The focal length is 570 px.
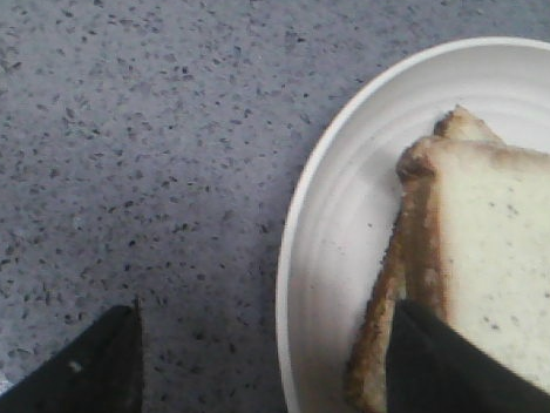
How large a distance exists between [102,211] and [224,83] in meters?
0.06

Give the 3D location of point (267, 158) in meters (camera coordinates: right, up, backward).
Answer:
(-0.002, 0.016, -0.199)

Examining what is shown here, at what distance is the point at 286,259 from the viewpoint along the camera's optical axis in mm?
164

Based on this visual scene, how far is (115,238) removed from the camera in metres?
0.18

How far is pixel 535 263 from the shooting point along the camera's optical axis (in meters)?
0.17

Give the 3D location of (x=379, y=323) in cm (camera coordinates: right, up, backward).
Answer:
(3.3, -3.7, -18.1)

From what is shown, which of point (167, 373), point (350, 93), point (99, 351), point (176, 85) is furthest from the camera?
point (350, 93)

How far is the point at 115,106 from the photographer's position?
0.610 feet

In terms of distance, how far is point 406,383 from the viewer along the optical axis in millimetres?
105

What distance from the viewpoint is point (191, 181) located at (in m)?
0.19

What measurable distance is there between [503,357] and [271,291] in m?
0.07

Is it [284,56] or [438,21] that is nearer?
[284,56]

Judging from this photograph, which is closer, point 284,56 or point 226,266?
point 226,266

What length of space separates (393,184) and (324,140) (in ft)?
0.15

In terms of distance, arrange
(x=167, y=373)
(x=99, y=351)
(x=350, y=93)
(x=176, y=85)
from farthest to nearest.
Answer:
(x=350, y=93), (x=176, y=85), (x=167, y=373), (x=99, y=351)

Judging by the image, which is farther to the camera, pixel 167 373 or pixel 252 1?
pixel 252 1

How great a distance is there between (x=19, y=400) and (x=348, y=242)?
136 millimetres

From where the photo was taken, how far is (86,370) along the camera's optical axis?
3.38 inches

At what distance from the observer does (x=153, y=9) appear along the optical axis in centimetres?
19.7

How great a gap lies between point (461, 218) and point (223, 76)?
9.3 cm

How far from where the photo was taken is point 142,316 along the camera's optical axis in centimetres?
17.4

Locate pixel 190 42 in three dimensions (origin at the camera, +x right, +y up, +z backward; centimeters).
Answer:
(-2.9, 5.7, -19.9)
